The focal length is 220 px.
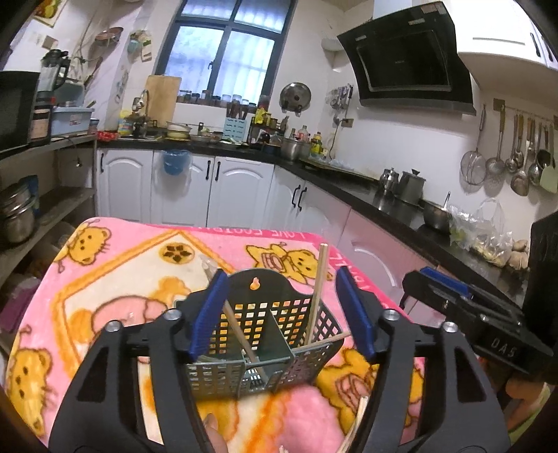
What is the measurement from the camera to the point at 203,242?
54.1cm

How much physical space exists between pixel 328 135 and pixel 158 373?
6.487 feet

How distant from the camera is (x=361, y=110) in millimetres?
1433

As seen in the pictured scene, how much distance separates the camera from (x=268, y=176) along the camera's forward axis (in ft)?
4.765

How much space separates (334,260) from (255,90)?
182.6cm

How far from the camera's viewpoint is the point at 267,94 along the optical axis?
1.745 meters

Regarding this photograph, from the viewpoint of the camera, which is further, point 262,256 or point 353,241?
point 353,241

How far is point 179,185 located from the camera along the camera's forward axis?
127.3cm

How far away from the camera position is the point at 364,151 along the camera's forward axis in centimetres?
139.8

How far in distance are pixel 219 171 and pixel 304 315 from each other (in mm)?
1225

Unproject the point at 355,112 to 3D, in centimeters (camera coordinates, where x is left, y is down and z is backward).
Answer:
(-61.8, -87.8, -148.9)

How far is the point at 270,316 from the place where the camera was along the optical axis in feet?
0.783

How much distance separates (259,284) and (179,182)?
125.0 cm

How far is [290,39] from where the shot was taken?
152.9 cm

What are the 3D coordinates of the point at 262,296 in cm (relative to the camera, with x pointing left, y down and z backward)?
(1.8, 8.4, -23.3)

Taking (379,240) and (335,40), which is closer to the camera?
(379,240)

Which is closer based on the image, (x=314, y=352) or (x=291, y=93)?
(x=314, y=352)
